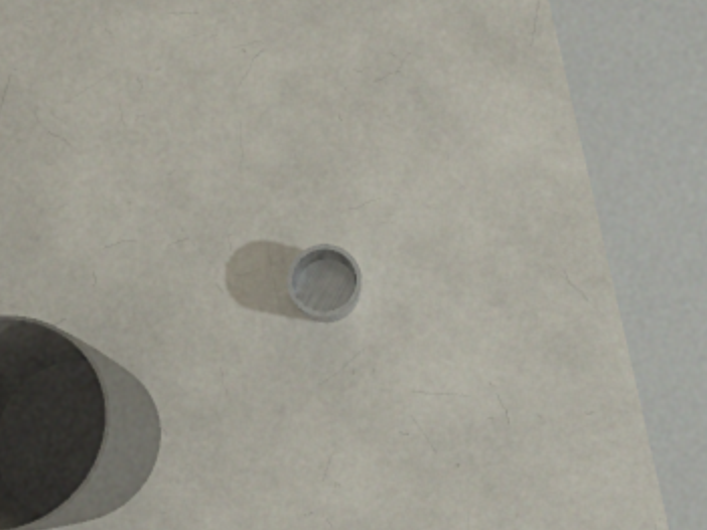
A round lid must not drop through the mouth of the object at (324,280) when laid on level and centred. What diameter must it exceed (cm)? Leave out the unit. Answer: 3
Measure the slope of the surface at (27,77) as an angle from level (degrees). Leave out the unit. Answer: 0
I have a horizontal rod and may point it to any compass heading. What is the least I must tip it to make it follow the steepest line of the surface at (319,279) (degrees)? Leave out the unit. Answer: 0
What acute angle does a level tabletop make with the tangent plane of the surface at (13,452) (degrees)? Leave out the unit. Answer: 0
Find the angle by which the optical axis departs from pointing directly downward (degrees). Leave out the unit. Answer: 14
